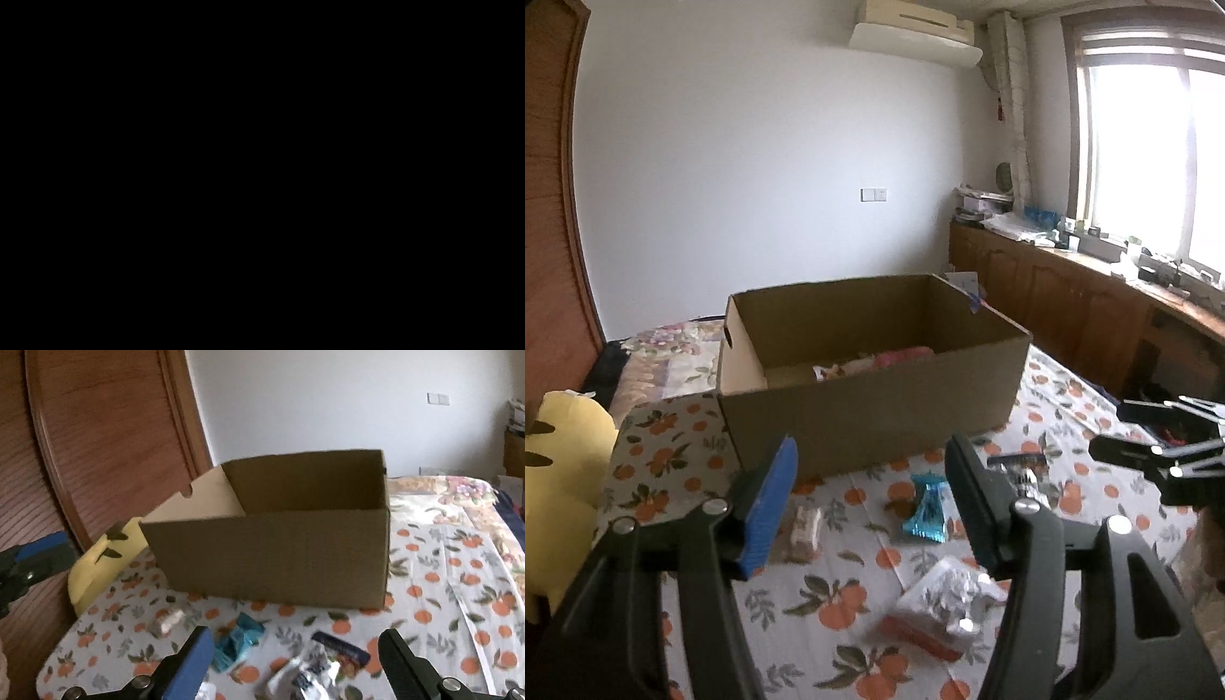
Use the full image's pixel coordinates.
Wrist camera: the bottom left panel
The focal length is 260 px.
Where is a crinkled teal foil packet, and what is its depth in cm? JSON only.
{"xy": [237, 641], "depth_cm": 25.7}
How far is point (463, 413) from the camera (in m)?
1.396
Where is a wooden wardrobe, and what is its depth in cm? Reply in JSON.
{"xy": [93, 428], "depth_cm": 61.0}
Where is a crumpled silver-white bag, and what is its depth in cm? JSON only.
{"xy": [303, 681], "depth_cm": 20.4}
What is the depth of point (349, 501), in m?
0.441
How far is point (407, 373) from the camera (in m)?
1.362
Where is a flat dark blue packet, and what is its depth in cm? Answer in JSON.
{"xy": [341, 645], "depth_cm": 23.2}
